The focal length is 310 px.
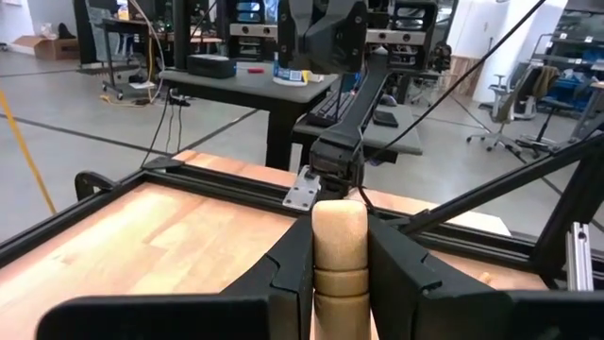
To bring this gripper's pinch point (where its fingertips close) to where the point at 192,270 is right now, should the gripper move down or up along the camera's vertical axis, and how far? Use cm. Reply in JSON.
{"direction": "down", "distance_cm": 11.3}

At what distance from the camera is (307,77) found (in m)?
1.013

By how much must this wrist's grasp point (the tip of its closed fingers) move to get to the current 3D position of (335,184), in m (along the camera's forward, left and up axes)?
(0.427, -0.044, -0.002)

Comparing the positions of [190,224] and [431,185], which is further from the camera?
[431,185]

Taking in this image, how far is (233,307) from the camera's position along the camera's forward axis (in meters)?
0.035

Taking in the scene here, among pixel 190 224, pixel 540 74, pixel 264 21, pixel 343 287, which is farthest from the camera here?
pixel 540 74

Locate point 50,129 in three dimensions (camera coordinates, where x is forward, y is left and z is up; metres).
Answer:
(2.935, 2.471, 0.415)

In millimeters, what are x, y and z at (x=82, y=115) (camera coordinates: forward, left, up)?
(3381, 2484, 636)

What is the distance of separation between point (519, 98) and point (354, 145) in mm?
4196

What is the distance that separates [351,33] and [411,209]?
18.46 inches

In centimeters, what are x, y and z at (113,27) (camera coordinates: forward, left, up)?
(382.2, 241.5, 183.2)

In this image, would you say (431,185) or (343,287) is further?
(431,185)

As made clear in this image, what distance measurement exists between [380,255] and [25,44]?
7298 millimetres

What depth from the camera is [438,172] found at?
316.3cm

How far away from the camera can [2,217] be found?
5.674ft

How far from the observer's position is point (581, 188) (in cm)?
43.8

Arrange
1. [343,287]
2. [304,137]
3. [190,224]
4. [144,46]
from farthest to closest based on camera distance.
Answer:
[144,46] → [304,137] → [190,224] → [343,287]

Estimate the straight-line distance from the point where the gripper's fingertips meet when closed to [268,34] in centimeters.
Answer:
23.0

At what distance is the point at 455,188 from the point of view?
2.848 m

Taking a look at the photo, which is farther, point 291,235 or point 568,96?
point 568,96

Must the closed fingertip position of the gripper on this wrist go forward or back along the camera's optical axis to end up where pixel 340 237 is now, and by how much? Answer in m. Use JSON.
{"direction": "back", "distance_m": 0.024}

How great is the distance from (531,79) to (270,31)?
441.7cm

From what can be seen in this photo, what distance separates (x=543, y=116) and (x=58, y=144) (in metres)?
6.324

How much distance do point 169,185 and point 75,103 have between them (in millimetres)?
4131

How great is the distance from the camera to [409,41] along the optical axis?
0.261 meters

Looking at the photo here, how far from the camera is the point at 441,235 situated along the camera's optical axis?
1.781 ft

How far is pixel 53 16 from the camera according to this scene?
5.042 meters
